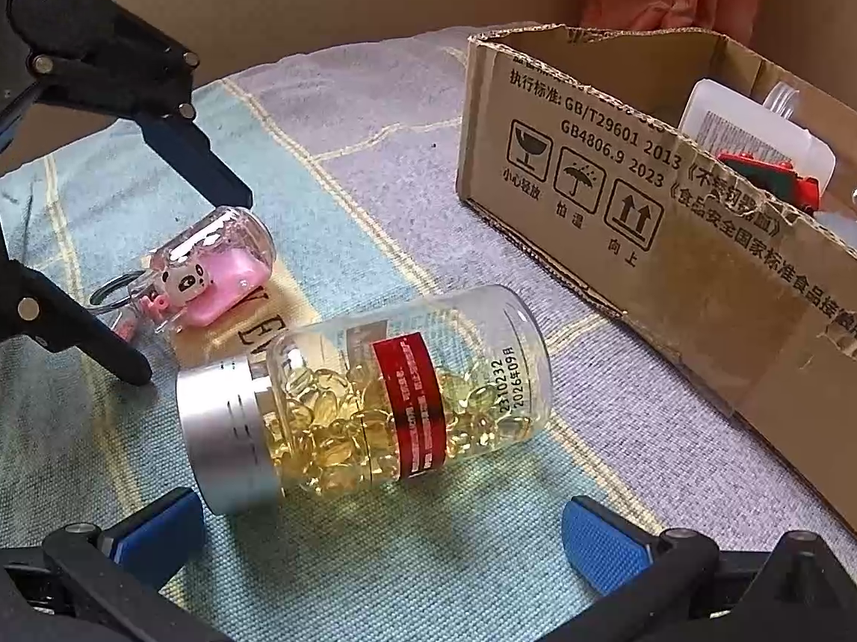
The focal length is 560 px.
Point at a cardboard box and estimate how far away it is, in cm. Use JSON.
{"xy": [799, 336], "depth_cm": 13.4}
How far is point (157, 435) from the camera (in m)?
0.166
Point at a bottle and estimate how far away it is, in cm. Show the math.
Location: (409, 390)
Opposite edges: (186, 441), (547, 357)
Apparent span = √((547 − 186)² + (441 − 357)²) = 371 px
Real span ≈ 9.4 cm
Distance = focal length × real span / apparent span = 560 × 9.4 / 371 = 14.2 cm
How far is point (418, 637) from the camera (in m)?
0.131
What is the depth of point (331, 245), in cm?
22.6
